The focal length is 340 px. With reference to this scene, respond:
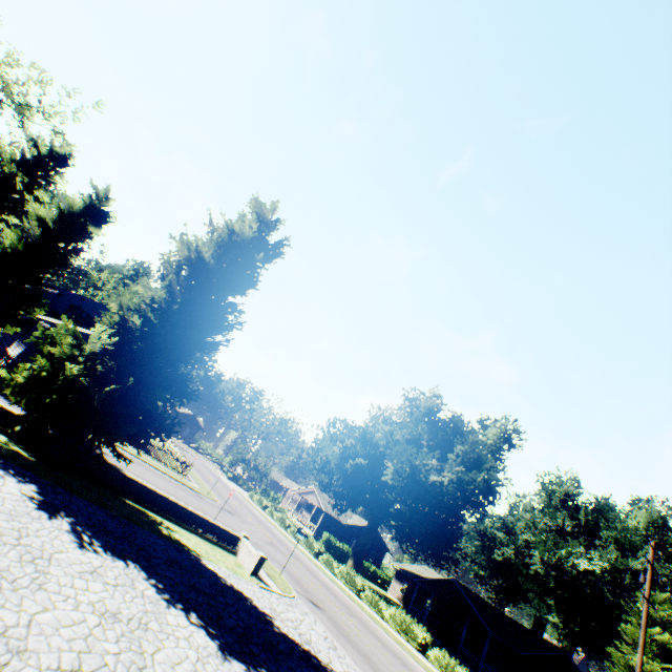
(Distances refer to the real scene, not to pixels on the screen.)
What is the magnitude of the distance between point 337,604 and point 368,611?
5.42 metres

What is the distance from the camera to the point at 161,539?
1345 centimetres

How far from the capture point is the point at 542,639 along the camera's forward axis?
34688 mm

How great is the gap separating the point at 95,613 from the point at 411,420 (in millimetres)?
39500

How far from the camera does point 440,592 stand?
36500mm

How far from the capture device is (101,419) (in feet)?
45.4

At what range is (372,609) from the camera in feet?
91.2

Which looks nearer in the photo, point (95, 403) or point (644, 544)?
point (95, 403)

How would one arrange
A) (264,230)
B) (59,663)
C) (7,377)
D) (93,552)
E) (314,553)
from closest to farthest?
(59,663), (93,552), (7,377), (264,230), (314,553)

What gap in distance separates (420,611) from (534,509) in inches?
1025

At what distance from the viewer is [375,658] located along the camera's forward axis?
16156mm

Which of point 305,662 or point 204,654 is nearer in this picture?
point 204,654

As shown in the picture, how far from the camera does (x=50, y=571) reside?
751cm

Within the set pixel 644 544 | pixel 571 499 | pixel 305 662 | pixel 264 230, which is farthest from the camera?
pixel 571 499

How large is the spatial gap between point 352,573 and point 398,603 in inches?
817

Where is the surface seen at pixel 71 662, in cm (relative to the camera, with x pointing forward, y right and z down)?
(570, -448, 553)

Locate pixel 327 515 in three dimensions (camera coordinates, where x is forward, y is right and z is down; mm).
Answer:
(57000, -1514, 30370)

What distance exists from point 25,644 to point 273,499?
225 feet

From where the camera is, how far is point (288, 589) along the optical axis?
17609 millimetres

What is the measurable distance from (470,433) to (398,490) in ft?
45.4

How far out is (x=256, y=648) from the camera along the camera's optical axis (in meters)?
10.0

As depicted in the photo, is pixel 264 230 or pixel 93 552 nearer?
pixel 93 552

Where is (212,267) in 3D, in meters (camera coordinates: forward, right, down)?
(16.58, -6.09, -3.39)
